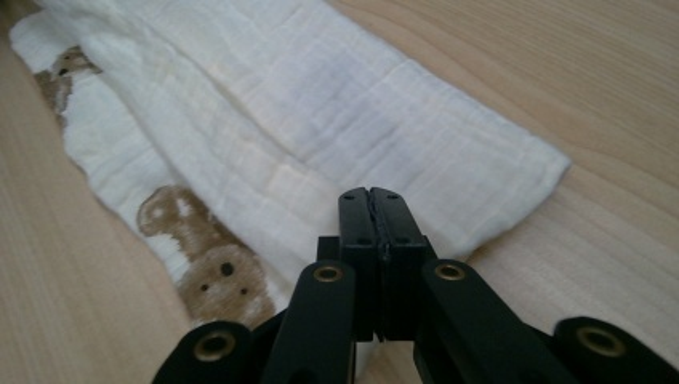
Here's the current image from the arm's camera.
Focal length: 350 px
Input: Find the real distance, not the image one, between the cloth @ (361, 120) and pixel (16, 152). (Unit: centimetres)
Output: 17.5 cm
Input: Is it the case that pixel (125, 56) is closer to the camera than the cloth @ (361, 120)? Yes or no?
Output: no
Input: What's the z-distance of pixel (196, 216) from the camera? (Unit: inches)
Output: 5.7 in
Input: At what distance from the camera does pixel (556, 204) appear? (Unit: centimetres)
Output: 12.6 cm
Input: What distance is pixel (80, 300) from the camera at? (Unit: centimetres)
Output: 13.5 cm
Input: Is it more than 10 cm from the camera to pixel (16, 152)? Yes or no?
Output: yes
